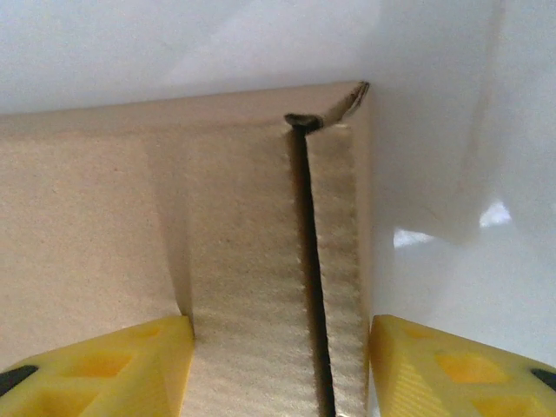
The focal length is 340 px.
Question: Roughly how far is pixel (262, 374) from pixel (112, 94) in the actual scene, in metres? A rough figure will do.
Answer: 0.11 metres

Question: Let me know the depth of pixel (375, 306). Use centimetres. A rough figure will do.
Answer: 13 centimetres

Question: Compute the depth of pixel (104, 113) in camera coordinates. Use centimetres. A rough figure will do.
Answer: 11 centimetres

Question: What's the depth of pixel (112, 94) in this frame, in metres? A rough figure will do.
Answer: 0.13 metres

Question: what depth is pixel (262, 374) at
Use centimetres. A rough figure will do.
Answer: 9 centimetres

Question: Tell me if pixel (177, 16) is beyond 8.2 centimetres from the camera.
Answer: Yep

